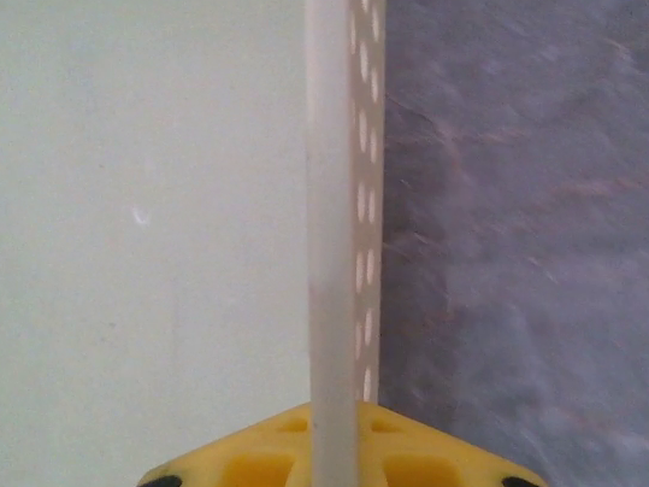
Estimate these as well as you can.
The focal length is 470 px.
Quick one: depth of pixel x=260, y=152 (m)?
0.153 metres
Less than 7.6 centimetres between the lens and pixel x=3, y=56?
no
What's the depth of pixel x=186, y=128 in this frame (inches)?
6.3 inches
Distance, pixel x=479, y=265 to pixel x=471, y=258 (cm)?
0.4 centimetres
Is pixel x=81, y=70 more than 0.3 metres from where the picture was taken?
no
